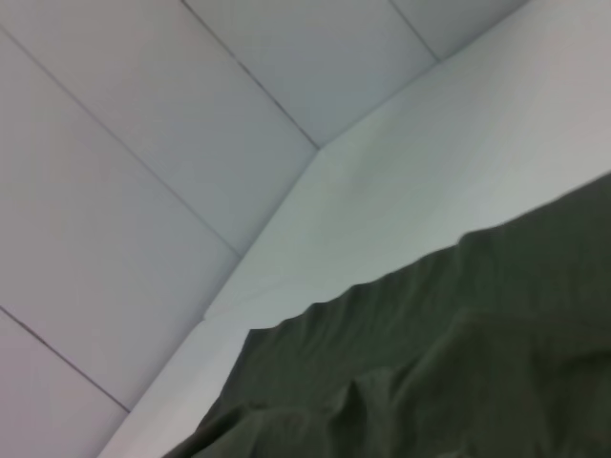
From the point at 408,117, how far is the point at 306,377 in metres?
0.639

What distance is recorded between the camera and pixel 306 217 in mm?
1069

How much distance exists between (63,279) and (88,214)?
0.429 feet

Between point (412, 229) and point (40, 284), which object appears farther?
point (40, 284)

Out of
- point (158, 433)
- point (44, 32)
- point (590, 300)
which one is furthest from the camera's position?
point (44, 32)

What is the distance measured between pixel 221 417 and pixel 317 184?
68.4cm

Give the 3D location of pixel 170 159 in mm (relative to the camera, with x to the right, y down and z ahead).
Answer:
(-292, -150, 1203)

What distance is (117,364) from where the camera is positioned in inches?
39.75

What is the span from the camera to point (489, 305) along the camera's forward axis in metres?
0.444

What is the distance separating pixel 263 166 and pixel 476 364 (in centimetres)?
100.6

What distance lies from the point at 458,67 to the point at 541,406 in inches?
33.43

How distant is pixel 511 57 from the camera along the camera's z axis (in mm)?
878

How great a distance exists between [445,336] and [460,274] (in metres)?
0.077

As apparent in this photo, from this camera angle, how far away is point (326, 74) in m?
1.310

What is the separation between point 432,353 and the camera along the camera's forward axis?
44.0 centimetres

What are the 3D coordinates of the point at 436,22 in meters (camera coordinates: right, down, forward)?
(0.244, -0.409, 1.135)

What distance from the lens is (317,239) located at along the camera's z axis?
2.996 feet

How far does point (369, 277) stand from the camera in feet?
2.127

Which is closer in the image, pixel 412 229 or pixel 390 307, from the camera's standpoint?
pixel 390 307

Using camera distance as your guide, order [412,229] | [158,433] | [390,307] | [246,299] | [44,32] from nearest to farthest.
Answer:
[390,307], [412,229], [158,433], [246,299], [44,32]

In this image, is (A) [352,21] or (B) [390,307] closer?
(B) [390,307]

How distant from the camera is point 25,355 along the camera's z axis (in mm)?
927

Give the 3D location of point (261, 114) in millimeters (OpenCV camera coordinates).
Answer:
(-119, -282, 1380)
